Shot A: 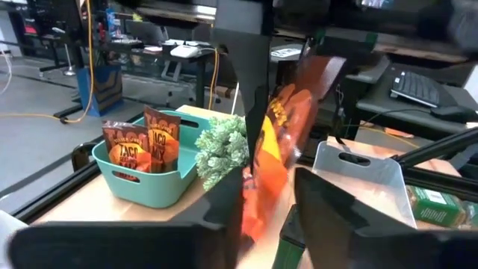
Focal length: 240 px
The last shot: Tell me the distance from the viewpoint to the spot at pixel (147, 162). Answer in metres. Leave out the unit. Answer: 0.368
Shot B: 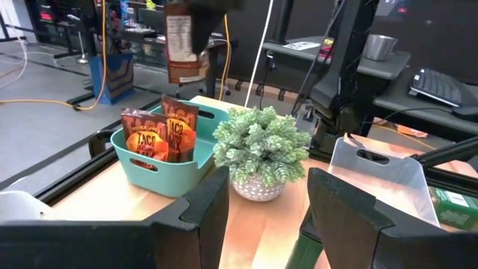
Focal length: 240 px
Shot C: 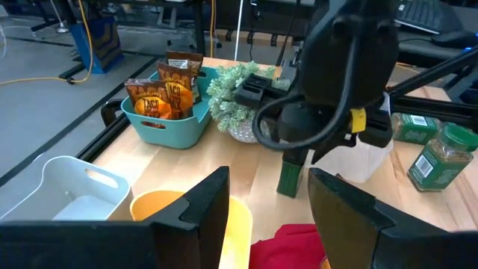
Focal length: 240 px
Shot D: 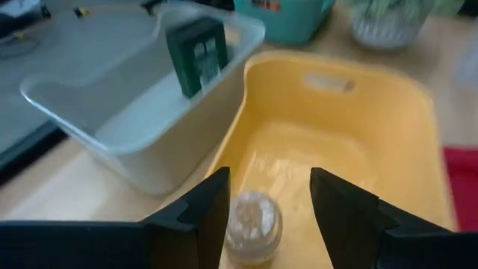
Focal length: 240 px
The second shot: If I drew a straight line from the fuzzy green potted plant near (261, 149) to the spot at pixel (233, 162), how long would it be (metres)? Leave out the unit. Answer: 0.047
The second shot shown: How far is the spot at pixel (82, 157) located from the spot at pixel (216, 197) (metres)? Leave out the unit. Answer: 2.031
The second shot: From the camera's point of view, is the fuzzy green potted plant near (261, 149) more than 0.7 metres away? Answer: no
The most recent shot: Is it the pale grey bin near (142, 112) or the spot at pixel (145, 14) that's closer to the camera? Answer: pale grey bin near (142, 112)
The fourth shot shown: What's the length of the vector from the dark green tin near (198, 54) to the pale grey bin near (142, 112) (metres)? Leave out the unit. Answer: 0.098
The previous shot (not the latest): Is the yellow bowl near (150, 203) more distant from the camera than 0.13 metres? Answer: yes
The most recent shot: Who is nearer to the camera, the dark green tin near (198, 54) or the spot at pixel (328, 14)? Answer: dark green tin near (198, 54)
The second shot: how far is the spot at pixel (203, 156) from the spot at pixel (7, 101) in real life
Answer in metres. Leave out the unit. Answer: 2.909
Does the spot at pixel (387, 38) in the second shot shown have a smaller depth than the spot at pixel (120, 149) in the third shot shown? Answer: no
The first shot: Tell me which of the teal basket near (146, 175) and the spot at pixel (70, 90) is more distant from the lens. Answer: spot at pixel (70, 90)
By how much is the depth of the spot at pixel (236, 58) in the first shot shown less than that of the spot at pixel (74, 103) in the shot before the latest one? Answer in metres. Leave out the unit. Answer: 1.990
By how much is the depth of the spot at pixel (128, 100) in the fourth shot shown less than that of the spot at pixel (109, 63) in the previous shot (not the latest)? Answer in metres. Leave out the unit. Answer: 2.366
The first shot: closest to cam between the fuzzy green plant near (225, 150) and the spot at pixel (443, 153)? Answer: fuzzy green plant near (225, 150)
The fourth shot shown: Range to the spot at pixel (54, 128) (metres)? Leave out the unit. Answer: 0.265
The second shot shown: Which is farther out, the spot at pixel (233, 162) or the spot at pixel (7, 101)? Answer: spot at pixel (7, 101)
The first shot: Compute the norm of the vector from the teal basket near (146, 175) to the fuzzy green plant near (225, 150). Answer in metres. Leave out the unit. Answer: 0.115
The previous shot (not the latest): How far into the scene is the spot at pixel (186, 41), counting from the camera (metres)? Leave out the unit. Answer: 3.160
